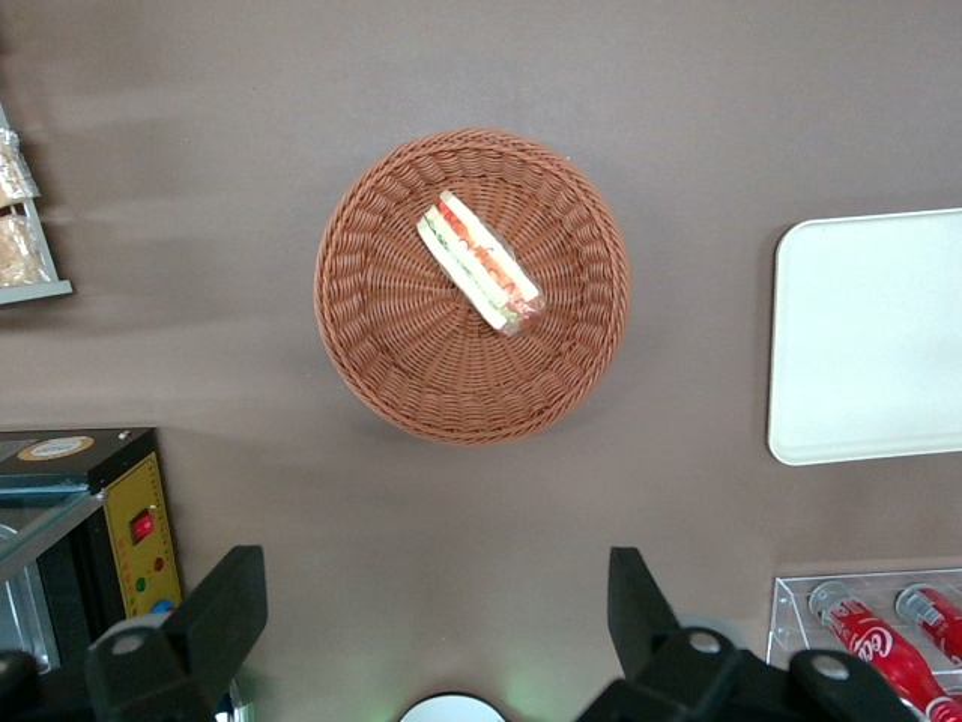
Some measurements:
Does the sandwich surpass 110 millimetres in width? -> No
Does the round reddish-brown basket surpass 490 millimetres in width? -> No
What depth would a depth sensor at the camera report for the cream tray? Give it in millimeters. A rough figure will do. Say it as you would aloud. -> Six hundred twenty-one millimetres
